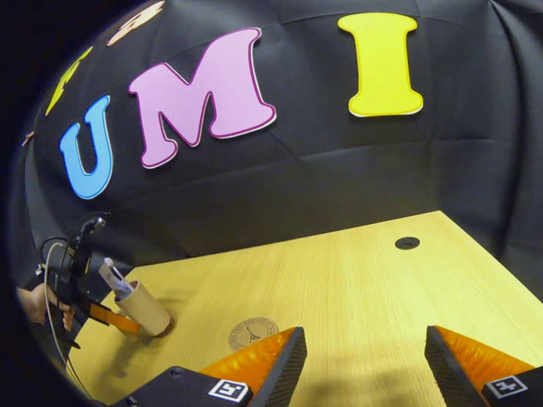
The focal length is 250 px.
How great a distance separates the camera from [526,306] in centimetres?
14.6

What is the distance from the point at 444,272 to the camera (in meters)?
0.30

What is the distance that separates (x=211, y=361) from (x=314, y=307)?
202mm

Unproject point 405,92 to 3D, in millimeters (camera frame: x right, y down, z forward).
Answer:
(254, -279, 404)

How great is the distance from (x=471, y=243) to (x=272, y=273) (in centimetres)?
41.8

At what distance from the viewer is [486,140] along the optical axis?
1.263 feet

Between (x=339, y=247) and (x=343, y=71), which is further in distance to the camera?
(x=339, y=247)

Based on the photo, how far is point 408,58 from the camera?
1.206 ft

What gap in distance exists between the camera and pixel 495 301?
189 mm

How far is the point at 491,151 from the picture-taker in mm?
386

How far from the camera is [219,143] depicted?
53.5 cm

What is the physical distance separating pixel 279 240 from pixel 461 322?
50.0 cm

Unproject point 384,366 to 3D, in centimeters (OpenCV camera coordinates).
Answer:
(11.0, 20.9, 19.0)

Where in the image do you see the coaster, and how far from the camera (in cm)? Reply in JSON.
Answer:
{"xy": [252, 331], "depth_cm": 33.3}

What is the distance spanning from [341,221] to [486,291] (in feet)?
1.30

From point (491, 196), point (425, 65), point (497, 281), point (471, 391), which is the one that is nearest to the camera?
point (471, 391)

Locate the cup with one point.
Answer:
(144, 309)

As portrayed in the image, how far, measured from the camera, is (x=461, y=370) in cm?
5.4
